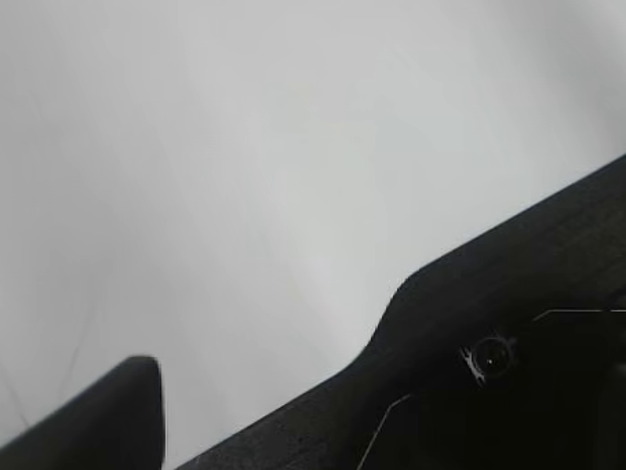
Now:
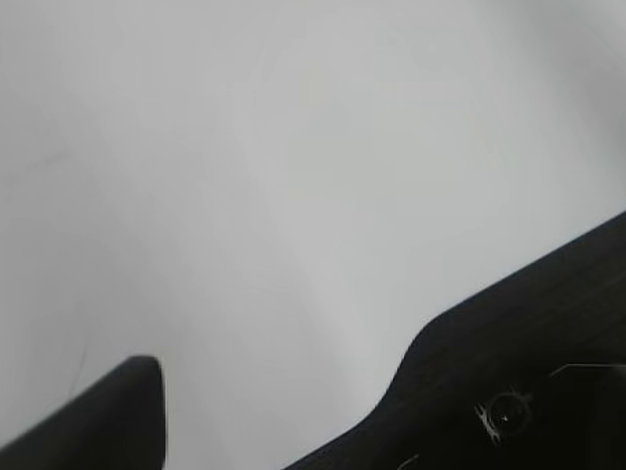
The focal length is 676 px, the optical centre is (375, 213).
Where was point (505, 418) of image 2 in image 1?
[490, 361]
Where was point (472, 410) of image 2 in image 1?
[458, 353]
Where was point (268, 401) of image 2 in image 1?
[262, 350]
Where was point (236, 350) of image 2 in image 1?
[232, 303]
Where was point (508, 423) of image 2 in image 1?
[492, 366]
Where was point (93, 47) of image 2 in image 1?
[86, 14]
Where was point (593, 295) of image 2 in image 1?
[577, 244]
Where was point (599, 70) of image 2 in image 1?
[576, 35]
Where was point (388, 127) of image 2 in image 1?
[373, 92]
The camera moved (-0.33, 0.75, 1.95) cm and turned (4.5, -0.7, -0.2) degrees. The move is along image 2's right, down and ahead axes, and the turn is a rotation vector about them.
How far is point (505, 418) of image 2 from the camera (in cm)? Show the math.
Same point in image 1: (490, 361)
Lens distortion: small
With the camera's turn undone = (490, 361) rotated by (-4.5, 0.7, 0.2) degrees = (500, 419)
Disparity in x = 500 - 505 = -5 px, too small to triangulate
Depth ≈ 90.0 cm
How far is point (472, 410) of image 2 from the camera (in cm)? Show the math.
Same point in image 1: (458, 353)
Lens distortion: small
With the camera's turn undone = (458, 353) rotated by (-4.5, 0.7, 0.2) degrees = (468, 410)
Disparity in x = 468 - 472 = -4 px, too small to triangulate
Depth ≈ 93.8 cm
